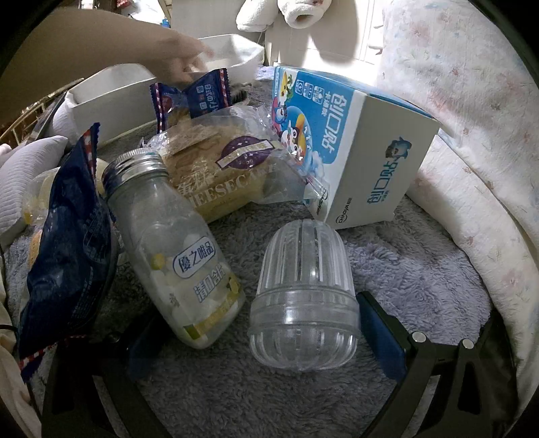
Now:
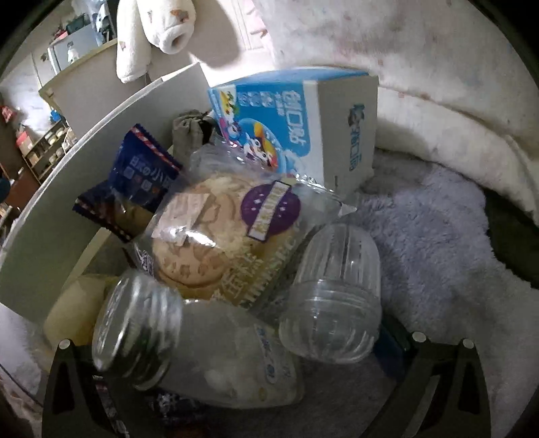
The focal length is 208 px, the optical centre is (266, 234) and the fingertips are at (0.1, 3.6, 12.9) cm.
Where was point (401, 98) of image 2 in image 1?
[466, 173]
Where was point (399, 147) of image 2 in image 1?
[438, 217]
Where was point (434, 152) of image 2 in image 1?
[468, 241]
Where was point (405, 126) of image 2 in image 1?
[454, 200]
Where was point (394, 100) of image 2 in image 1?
[459, 171]
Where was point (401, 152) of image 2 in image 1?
[437, 223]
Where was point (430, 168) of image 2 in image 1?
[455, 254]
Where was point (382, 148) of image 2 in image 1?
[423, 208]
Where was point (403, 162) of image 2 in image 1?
[433, 232]
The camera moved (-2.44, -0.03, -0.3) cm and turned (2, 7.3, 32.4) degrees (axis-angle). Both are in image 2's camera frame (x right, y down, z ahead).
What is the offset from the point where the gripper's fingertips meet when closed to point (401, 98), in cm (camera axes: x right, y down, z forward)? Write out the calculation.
Same point in image 1: (466, 173)
Lens distortion: noticeable, but triangulation still works here
Without the rotation = (466, 173) rotated by (-2, -7.3, -32.4) degrees = (366, 105)
Parallax in x = 366 - 401 = -35 px
Pixels from centre = 366 - 266 = 100 px
Depth = (focal length * move right - pixels from centre * move ahead) / parallax = (208 * (-2.44) - 100 * (-0.3)) / (-35) = (-507.52 - (-30)) / (-35) = -477.52 / (-35) = 13.6 cm
Right of the camera: about 13.0 cm
Down from the camera: about -13.2 cm
Offset = (right, down, depth) - fingertips = (13.0, -13.2, 13.6) - (0.1, 3.6, 12.9) = (12.9, -16.8, 0.7) cm
Would closing now pinch that exact spot? no
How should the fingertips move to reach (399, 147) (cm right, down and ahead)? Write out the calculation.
Same point in image 1: (438, 217)
Lens distortion: noticeable, but triangulation still works here
Without the rotation = (438, 217) rotated by (-2, -7.3, -32.4) degrees = (368, 151)
Parallax in x = 368 - 399 = -31 px
Pixels from centre = 368 - 266 = 102 px
Depth = (focal length * move right - pixels from centre * move ahead) / parallax = (208 * (-2.44) - 102 * (-0.3)) / (-31) = (-507.52 - (-30.6)) / (-31) = -476.92 / (-31) = 15.4 cm
Right of the camera: about 12.5 cm
Down from the camera: about -8.2 cm
Offset = (right, down, depth) - fingertips = (12.5, -8.2, 15.4) - (0.1, 3.6, 12.9) = (12.4, -11.8, 2.5) cm
Would closing now pinch that exact spot? no
